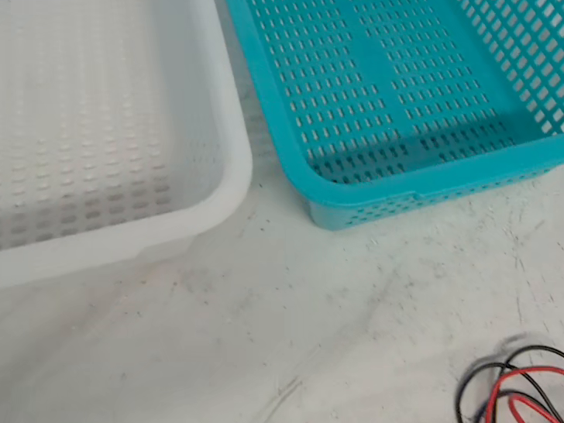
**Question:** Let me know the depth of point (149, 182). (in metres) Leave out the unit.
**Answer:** 0.376

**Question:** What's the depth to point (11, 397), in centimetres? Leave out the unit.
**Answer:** 31.4

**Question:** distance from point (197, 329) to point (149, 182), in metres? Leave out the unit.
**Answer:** 0.106

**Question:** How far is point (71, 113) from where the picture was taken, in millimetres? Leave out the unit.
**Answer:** 402

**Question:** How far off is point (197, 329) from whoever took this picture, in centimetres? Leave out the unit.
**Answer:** 33.6

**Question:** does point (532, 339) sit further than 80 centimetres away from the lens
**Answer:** No.

